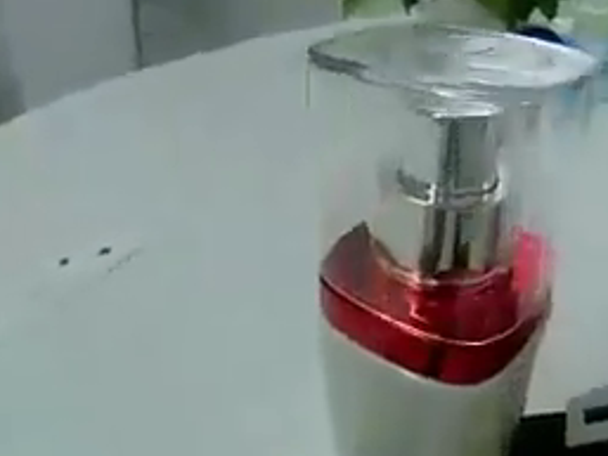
Euclidean distance the spot at pixel [266, 296] to the spot at pixel [50, 46] (m)	2.55
measured depth of the spot at pixel [171, 22] (m)	3.05
real distance the spot at pixel [268, 282] to the spot at pixel [289, 1] (m)	2.53
